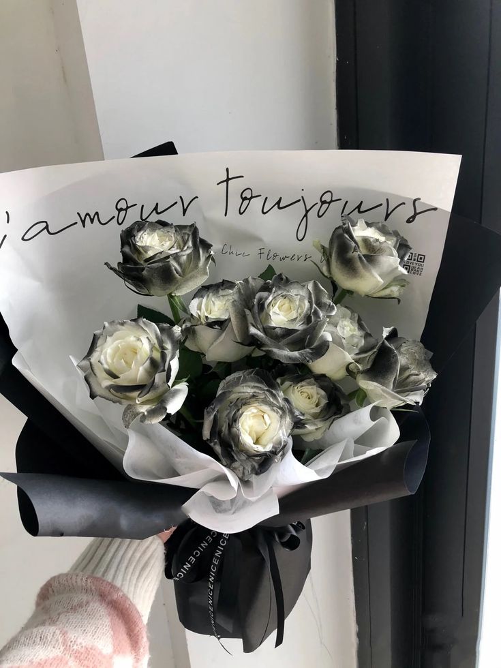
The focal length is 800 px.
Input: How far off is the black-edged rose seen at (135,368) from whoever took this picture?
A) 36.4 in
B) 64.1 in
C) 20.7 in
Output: C)
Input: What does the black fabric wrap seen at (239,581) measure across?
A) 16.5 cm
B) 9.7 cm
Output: B)
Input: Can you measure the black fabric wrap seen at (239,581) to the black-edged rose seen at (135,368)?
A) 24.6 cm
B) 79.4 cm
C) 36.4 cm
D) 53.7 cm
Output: A)
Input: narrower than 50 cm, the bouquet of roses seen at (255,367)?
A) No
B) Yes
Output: B)
